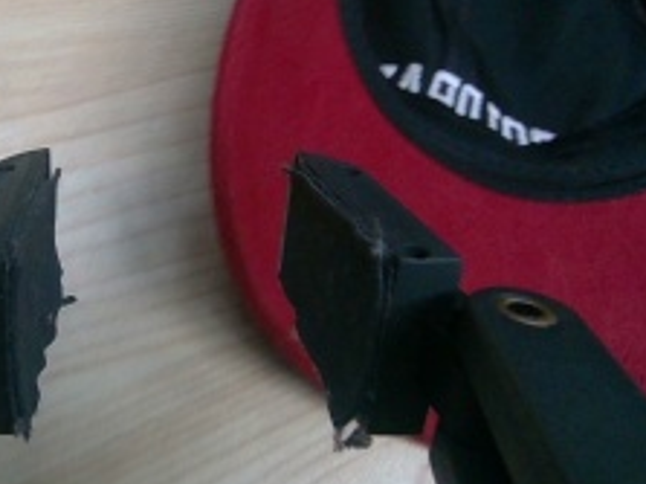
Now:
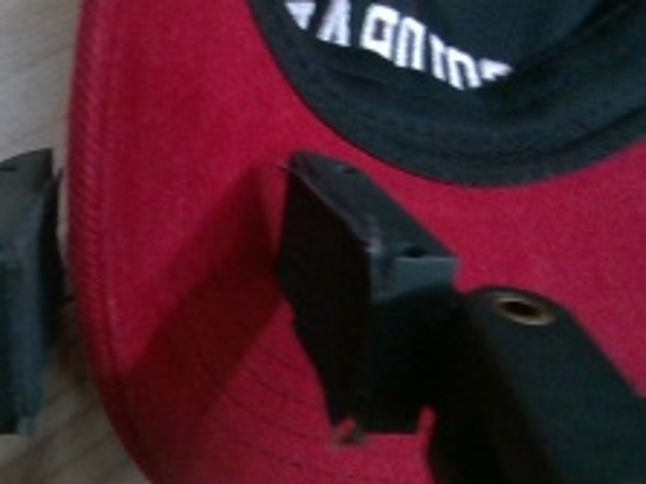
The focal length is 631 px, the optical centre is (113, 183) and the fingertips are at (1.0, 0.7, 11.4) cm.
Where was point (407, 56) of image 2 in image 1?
[465, 110]
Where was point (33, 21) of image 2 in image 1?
[197, 49]
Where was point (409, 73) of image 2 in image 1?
[466, 121]
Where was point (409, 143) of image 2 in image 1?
[456, 156]
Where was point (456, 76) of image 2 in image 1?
[507, 134]
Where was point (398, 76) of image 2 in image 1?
[456, 119]
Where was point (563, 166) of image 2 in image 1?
[582, 196]
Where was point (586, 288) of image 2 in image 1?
[600, 293]
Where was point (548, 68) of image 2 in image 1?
[586, 136]
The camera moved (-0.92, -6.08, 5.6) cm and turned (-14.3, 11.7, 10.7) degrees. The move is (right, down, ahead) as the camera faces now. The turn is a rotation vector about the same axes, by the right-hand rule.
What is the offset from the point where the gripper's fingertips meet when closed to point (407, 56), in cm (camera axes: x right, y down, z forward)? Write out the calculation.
Match in image 1: (465, 110)
Lens distortion: small
With the camera's turn undone = (465, 110) rotated by (14.3, -11.7, -10.7) degrees = (297, -97)
Parallax in y = -97 − 56 = -153 px
Pixels from centre = -97 − 183 = -280 px
Depth = (focal length × move down − pixels from centre × move ahead) ÷ parallax = (631 × (-6.08) − (-280) × 5.6) ÷ (-153) = (-3836.48 − (-1568)) ÷ (-153) = -2268.48 ÷ (-153) = 14.8 cm
Right of the camera = (x − centre x) × depth ÷ focal length = (407 − 113) × 14.8 ÷ 631 = 6.9 cm
Down from the camera = (y − centre y) × depth ÷ focal length = (56 − 183) × 14.8 ÷ 631 = -3.0 cm
Offset = (right, down, depth) − fingertips = (6.9, -3.0, 14.8) − (1.0, 0.7, 11.4) = (5.9, -3.7, 3.4) cm
Would the fingertips close on that exact spot? no
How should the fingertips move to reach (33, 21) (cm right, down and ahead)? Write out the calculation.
Match in image 1: (197, 49)
Lens distortion: small
With the camera's turn undone = (197, 49) rotated by (14.3, -11.7, -10.7) degrees = (25, -130)
Parallax in y = -130 − 21 = -151 px
Pixels from centre = -130 − 183 = -313 px
Depth = (focal length × move down − pixels from centre × move ahead) ÷ parallax = (631 × (-6.08) − (-313) × 5.6) ÷ (-151) = (-3836.48 − (-1752.8)) ÷ (-151) = -2083.68 ÷ (-151) = 13.8 cm
Right of the camera = (x − centre x) × depth ÷ focal length = (33 − 113) × 13.8 ÷ 631 = -1.7 cm
Down from the camera = (y − centre y) × depth ÷ focal length = (21 − 183) × 13.8 ÷ 631 = -3.5 cm
Offset = (right, down, depth) − fingertips = (-1.7, -3.5, 13.8) − (1.0, 0.7, 11.4) = (-2.7, -4.2, 2.4) cm
Would the fingertips close on that exact spot? no
